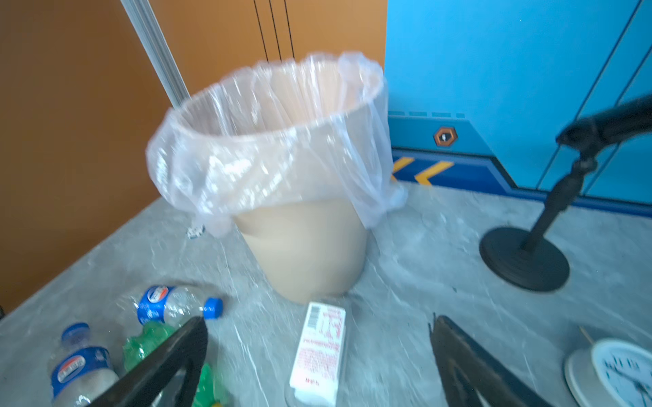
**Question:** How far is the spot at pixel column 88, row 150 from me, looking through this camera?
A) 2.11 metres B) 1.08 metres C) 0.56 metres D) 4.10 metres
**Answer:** C) 0.56 metres

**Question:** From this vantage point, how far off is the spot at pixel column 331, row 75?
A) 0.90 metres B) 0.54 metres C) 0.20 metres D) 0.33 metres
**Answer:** D) 0.33 metres

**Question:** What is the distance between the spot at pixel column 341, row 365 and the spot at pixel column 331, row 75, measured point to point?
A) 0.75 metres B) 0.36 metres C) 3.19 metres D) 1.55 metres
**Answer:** B) 0.36 metres

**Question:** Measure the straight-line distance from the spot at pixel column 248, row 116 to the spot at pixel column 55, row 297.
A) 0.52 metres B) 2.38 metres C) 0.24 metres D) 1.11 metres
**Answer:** A) 0.52 metres

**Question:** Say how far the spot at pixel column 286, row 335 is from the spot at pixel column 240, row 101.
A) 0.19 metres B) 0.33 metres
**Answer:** B) 0.33 metres

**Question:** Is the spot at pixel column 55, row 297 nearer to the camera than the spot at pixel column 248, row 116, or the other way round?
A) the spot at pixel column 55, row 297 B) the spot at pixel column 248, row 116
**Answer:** B) the spot at pixel column 248, row 116

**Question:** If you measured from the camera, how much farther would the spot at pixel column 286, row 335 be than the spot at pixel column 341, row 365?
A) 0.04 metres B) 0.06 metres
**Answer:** B) 0.06 metres

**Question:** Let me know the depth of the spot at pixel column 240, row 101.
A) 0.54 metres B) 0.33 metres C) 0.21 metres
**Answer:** B) 0.33 metres

